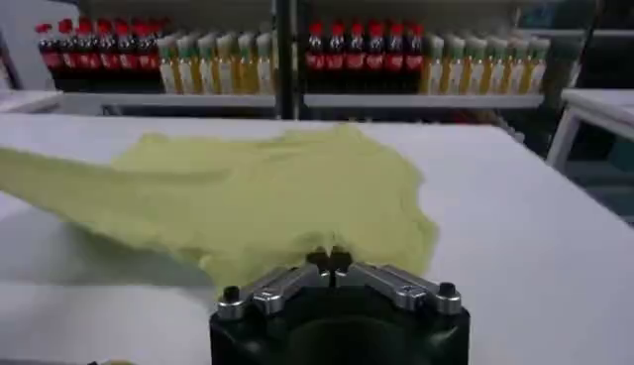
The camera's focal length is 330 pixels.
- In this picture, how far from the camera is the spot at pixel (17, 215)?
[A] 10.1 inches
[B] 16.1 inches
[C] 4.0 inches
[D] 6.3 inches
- B
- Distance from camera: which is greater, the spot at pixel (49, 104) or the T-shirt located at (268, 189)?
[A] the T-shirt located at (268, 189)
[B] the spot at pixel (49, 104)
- B
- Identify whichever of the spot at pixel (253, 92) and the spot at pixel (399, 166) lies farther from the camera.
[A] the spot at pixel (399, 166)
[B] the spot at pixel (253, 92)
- B
